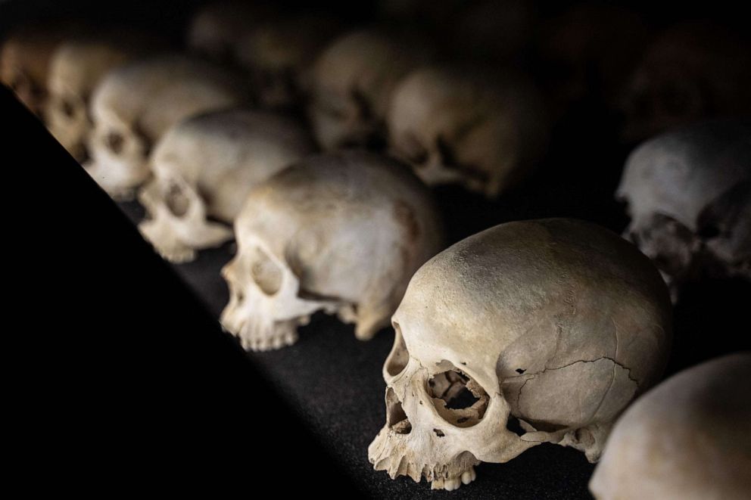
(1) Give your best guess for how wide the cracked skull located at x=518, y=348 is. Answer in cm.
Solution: 15.2 cm
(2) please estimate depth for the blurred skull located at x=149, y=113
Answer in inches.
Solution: 41.5 in
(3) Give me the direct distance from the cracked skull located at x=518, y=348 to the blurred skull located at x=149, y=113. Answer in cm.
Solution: 54.6 cm
